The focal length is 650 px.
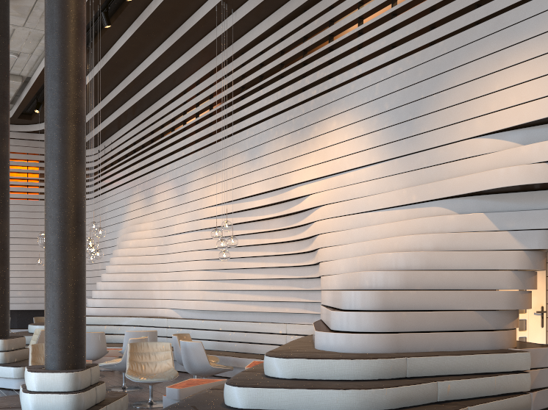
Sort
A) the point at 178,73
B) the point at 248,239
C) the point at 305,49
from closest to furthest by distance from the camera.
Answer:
the point at 305,49 < the point at 248,239 < the point at 178,73

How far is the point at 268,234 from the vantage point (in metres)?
10.0

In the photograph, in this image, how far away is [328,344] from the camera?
18.1 feet

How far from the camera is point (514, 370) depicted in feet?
18.1

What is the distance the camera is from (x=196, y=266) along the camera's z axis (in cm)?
1161

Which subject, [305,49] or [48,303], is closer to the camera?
[48,303]

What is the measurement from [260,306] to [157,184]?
4.13m

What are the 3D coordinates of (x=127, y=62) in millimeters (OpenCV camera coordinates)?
(-2782, -2688, 12640)

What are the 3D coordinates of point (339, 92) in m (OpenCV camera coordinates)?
(0.79, -1.36, 8.22)

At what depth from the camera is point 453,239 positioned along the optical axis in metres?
6.13

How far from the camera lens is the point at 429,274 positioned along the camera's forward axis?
5.87m

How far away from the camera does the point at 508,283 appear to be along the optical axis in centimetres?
588

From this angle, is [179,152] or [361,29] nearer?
[361,29]

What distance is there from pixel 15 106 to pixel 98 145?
94.4 inches

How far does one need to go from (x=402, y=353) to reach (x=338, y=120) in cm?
361

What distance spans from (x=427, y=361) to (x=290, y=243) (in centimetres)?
467

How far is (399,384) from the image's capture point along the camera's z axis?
4761 millimetres

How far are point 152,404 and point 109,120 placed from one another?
9307 mm

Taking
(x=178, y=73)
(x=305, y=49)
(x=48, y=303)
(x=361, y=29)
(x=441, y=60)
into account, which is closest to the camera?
(x=48, y=303)

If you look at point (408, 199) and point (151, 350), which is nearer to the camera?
point (408, 199)

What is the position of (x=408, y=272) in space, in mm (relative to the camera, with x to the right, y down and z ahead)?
(1210, 614, 5865)

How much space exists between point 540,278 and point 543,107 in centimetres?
355

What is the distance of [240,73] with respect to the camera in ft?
35.1
